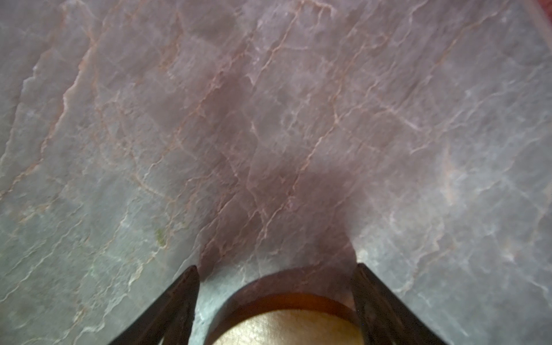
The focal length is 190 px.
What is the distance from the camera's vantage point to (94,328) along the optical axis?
0.103 metres

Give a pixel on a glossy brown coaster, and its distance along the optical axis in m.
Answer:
[283,327], 0.091 m

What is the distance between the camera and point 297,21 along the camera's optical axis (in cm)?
9.3

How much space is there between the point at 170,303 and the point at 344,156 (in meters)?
0.092

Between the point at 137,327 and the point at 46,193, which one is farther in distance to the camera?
the point at 46,193

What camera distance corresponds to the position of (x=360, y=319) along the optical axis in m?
0.085

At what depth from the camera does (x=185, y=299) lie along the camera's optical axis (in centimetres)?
8.1

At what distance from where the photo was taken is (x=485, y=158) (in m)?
0.092

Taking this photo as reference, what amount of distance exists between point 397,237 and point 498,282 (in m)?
0.053

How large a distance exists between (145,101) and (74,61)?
0.041 metres

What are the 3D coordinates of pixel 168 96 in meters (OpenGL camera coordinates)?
(-0.052, 0.033, -0.097)

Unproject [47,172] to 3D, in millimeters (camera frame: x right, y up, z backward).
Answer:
(-117, -3, -101)

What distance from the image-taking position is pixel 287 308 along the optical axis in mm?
91

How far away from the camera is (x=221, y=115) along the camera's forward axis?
0.096m

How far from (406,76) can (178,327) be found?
0.477 ft

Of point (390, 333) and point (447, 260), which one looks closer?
point (390, 333)

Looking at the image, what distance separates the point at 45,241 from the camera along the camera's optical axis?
10.2cm
